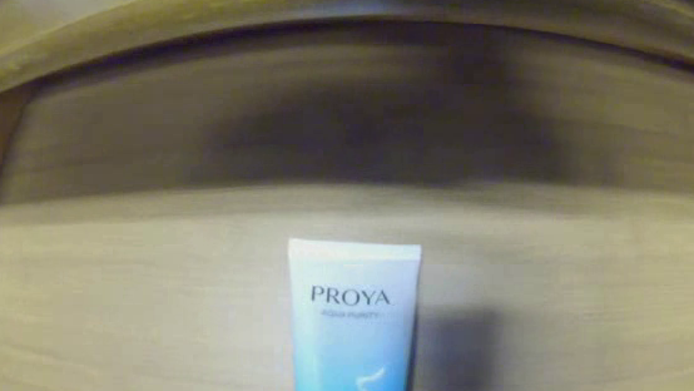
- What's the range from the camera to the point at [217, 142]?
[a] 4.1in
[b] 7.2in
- b
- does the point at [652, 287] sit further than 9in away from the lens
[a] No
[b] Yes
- a
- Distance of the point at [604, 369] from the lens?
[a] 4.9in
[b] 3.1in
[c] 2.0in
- a
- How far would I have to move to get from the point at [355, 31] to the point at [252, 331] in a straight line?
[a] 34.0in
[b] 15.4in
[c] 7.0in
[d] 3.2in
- c
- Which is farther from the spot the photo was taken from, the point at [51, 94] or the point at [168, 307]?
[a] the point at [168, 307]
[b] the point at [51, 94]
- b
